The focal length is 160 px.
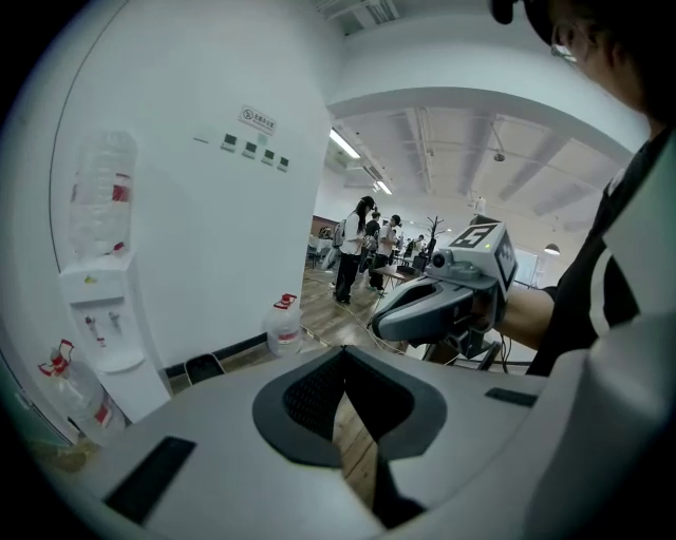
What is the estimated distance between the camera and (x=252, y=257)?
40.93 inches

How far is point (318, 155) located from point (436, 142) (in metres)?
3.332

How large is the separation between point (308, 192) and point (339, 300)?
1767mm

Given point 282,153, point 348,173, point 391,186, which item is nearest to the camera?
point 282,153

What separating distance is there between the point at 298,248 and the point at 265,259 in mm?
329

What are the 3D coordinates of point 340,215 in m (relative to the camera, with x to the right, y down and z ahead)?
(0.008, -1.806, 5.230)

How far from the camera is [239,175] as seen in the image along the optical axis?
786 mm

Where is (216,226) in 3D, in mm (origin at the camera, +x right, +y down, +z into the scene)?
(-721, -249, 775)

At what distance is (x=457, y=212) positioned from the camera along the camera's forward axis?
15.031 ft

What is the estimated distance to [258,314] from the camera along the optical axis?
1.197 metres

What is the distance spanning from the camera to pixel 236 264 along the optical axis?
0.947 metres

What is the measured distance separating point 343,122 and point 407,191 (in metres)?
3.417

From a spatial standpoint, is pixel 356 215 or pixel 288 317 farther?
pixel 356 215

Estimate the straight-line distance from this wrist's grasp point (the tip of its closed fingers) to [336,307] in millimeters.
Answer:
2298

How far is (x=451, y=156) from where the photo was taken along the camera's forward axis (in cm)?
308.8

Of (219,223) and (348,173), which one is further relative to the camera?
(348,173)

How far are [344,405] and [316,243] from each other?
4.226m

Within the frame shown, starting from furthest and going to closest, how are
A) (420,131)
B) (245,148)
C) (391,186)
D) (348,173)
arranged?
(391,186)
(348,173)
(420,131)
(245,148)

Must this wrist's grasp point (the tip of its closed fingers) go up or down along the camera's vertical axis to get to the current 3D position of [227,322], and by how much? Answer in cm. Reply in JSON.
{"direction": "down", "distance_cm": 32.9}

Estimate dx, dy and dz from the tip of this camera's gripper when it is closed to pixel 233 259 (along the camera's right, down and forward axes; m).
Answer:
(-0.698, -0.112, 0.815)

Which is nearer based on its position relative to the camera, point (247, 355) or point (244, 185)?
point (244, 185)

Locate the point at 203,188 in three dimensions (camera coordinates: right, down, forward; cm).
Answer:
(-73.7, -43.6, 64.9)

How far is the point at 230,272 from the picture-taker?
3.042ft

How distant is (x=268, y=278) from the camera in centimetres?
120.2

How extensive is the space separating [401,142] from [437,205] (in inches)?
106.45

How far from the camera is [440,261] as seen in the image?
0.185 m

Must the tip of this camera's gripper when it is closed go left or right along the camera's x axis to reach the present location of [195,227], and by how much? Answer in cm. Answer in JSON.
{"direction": "left", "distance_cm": 79.3}
